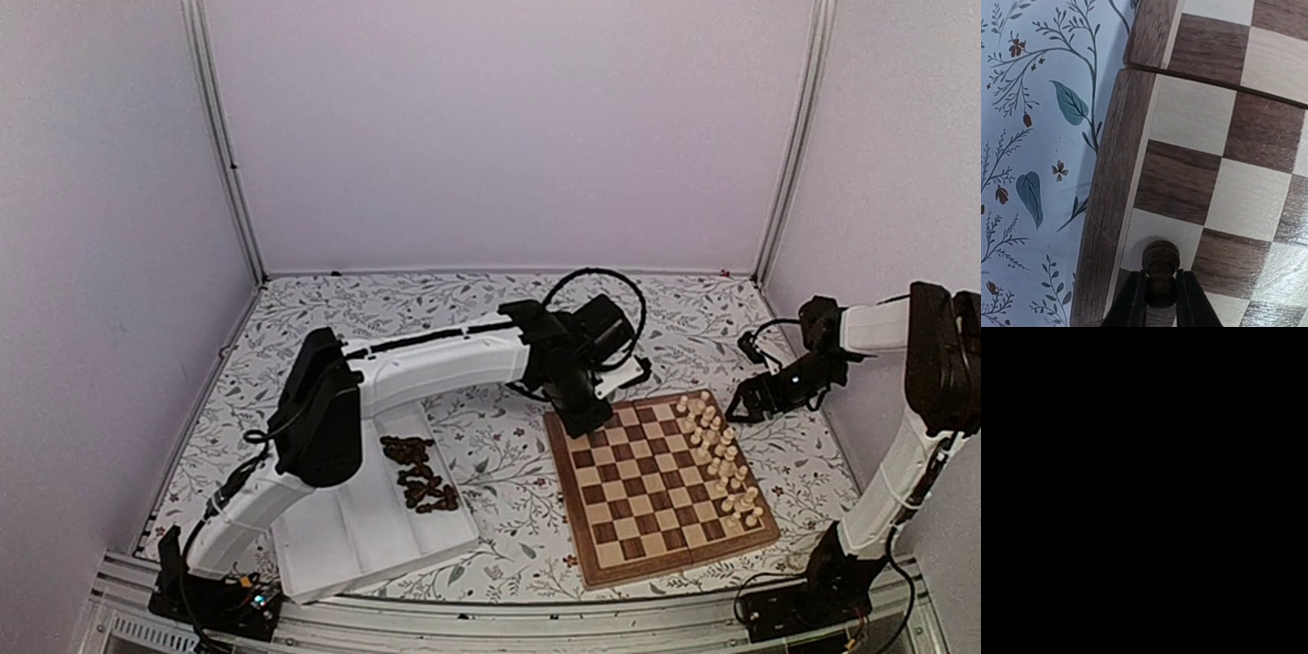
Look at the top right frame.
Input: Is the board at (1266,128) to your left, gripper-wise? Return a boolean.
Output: false
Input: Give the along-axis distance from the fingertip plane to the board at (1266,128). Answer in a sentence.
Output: Along the gripper's pointing direction, the board at (1266,128) lies ahead of the fingertips by 0.033 m.
